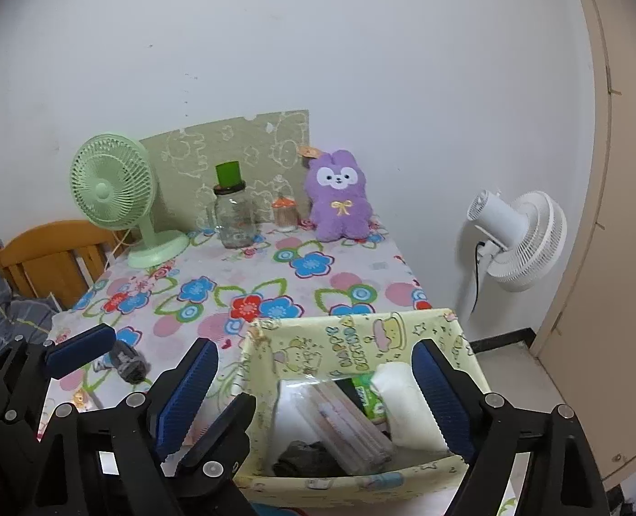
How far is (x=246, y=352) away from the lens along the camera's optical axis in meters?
0.219

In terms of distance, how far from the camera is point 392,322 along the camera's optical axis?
0.817ft

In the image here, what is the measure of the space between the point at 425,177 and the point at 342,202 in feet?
0.927

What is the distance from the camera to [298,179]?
2.252ft

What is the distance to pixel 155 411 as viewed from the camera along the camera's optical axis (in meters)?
0.065

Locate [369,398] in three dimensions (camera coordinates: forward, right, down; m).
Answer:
(0.236, 0.049, 0.132)

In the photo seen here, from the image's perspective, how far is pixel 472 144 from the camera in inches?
25.63

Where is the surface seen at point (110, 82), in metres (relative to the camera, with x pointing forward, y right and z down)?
(0.484, -0.556, -0.484)

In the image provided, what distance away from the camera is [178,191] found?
2.197ft

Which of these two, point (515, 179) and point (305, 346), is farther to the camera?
point (515, 179)

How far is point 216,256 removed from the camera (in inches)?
22.87

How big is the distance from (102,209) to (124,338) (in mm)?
277

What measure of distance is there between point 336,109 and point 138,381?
2.201ft

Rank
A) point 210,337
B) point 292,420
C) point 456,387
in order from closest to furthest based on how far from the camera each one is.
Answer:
point 456,387
point 292,420
point 210,337

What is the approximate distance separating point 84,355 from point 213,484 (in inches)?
4.63

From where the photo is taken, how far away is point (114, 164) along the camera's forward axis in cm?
40.8

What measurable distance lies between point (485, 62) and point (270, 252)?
77.7 centimetres

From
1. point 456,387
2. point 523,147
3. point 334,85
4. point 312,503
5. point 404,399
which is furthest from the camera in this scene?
point 523,147

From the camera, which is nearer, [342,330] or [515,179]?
[342,330]

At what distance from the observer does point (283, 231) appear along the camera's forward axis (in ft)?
2.182

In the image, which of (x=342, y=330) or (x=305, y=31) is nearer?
(x=342, y=330)

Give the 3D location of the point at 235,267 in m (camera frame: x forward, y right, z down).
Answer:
(0.533, -0.162, 0.019)

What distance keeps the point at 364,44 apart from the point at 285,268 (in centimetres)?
56.0
